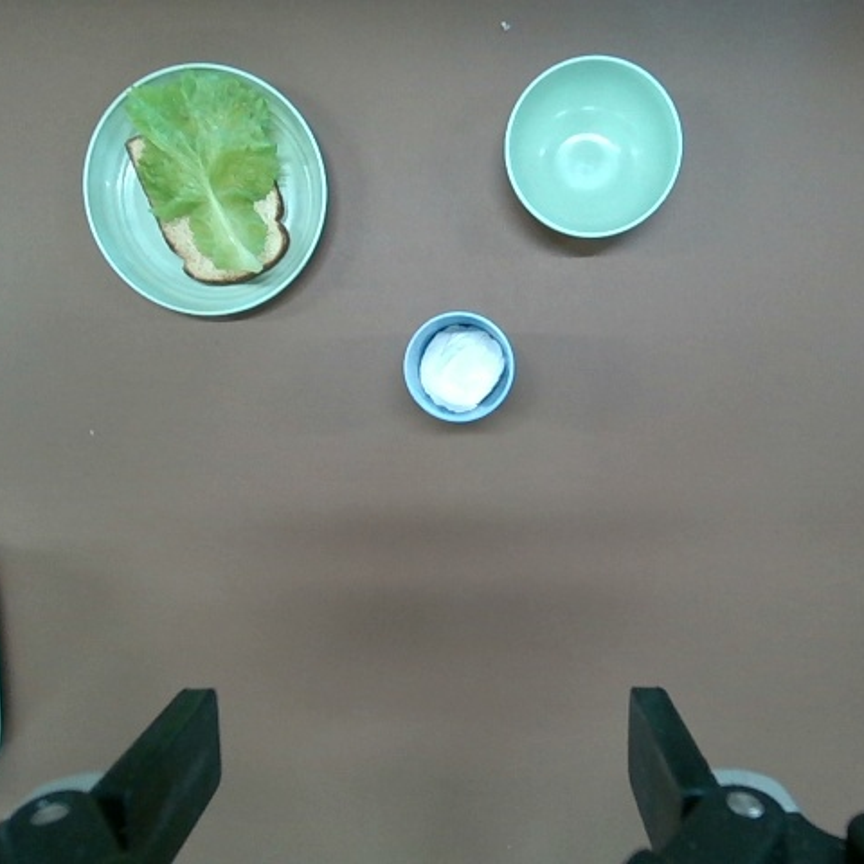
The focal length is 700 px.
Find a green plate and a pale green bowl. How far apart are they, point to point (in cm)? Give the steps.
Green plate: at (123, 224), depth ≈ 57.8 cm
Pale green bowl: at (594, 144), depth ≈ 56.7 cm
Offset in the image plane ≈ 39.6 cm
Depth offset = 57.8 - 56.7 = 1.1 cm
Distance = √(offset in the image plane² + depth offset²) = √(39.6² + 1.1²) = 39.6 cm
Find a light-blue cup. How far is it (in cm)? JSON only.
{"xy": [450, 319], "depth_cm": 52.7}
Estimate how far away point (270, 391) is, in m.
0.61
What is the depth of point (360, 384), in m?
0.61
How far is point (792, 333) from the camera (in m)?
0.60
